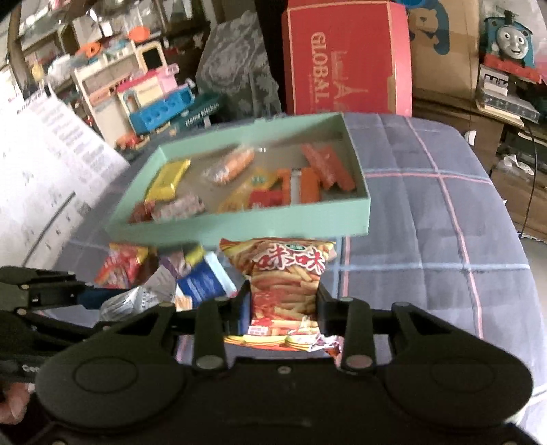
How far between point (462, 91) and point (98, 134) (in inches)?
49.94

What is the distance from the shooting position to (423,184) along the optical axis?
33.8cm

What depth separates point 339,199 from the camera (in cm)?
34.5

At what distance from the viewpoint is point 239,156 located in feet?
1.373

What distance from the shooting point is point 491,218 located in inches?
10.87

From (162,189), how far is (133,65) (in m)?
0.828

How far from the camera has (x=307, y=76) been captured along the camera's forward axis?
0.590m

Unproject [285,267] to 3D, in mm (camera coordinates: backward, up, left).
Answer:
(-136, -22, -1)

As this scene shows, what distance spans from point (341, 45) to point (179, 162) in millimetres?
484

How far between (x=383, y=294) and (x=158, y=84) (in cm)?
112.3

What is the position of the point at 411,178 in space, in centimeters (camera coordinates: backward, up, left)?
(-35.0, 7.4, -19.5)

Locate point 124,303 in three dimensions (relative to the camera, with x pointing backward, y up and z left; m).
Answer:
(-0.157, -0.057, 0.118)

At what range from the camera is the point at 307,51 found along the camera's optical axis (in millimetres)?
553

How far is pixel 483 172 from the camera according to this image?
34.7 cm

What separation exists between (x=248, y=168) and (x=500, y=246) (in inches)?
16.53

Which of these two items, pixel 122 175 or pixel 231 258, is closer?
pixel 231 258

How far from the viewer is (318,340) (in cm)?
12.4

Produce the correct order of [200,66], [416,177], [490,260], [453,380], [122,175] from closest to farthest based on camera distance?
[453,380] < [490,260] < [416,177] < [122,175] < [200,66]

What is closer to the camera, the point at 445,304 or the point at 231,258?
the point at 231,258

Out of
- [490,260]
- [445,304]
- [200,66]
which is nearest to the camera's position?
[445,304]

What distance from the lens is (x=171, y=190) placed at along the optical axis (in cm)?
41.6

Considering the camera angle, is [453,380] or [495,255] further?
[495,255]

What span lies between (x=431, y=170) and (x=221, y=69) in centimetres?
104.2
